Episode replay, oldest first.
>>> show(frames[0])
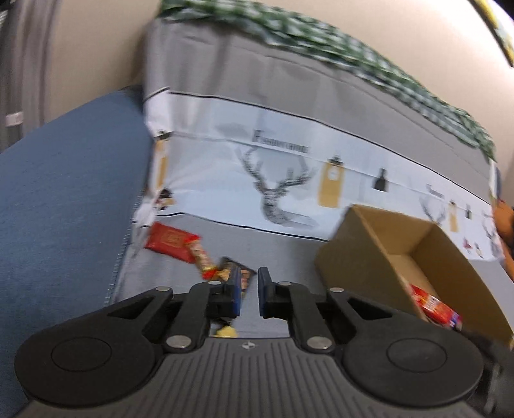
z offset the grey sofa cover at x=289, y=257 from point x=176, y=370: 14.4 in
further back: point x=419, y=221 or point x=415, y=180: Point x=415, y=180
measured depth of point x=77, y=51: 18.3 in
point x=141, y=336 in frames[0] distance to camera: 2.4 in
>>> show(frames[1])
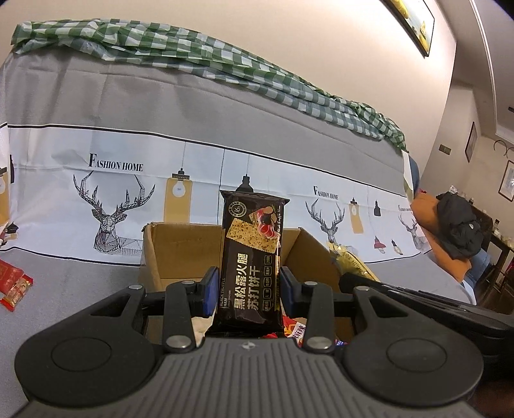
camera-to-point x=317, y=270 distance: 15.8 in
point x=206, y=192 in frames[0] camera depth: 19.8 in
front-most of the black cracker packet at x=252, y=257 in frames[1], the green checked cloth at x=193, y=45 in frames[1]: The black cracker packet
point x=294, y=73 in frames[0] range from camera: 19.0 in
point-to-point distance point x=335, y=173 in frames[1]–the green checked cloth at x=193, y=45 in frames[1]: 23.7 in
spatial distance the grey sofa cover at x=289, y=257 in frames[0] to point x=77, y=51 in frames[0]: 33.7 in
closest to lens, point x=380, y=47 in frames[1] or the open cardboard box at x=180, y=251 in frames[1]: The open cardboard box at x=180, y=251 in frames[1]
